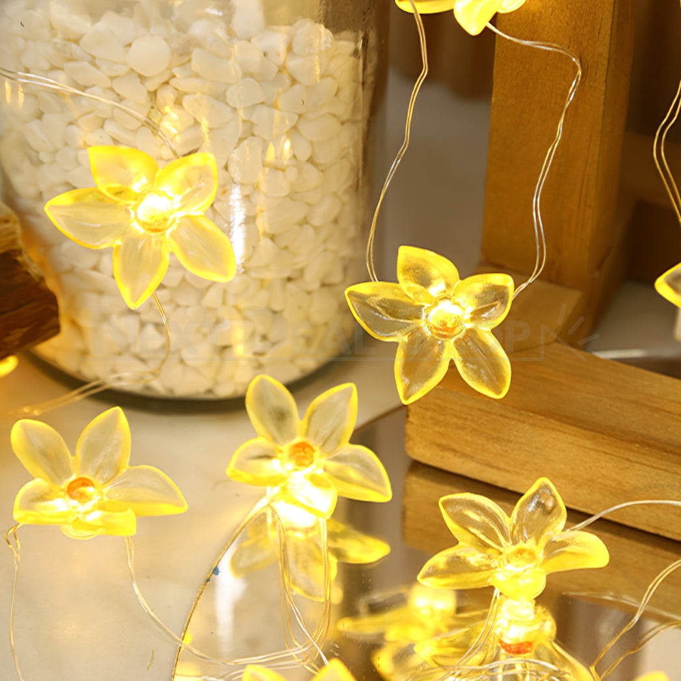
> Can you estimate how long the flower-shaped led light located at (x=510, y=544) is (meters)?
0.036m, roughly.
